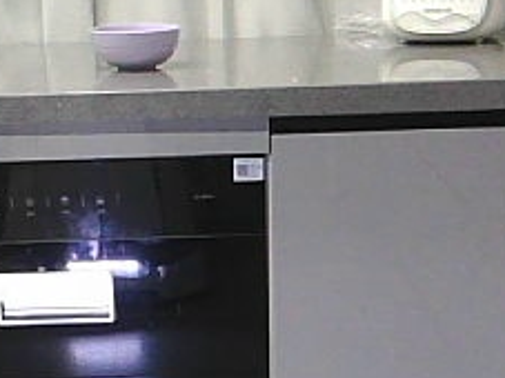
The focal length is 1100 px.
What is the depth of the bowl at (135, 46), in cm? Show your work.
Actual size ≈ 10.9 cm
Edges: (96, 46), (174, 46)
Apparent size = 174 - 96 = 78 px
Distance = focal length × actual size / apparent size = 1100 × 10.9 / 78 = 153.7 cm
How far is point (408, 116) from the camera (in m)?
1.42
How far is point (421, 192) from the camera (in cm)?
144.6
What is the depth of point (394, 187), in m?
1.44
